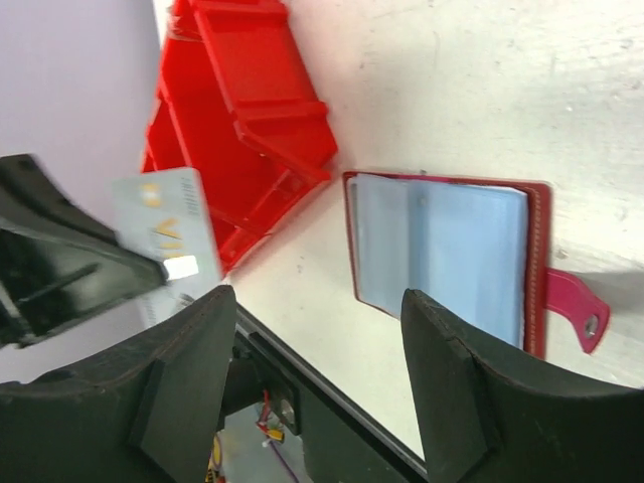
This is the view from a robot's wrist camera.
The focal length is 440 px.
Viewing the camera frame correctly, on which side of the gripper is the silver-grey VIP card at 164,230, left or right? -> Left
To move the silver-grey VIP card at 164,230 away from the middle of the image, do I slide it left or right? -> Left
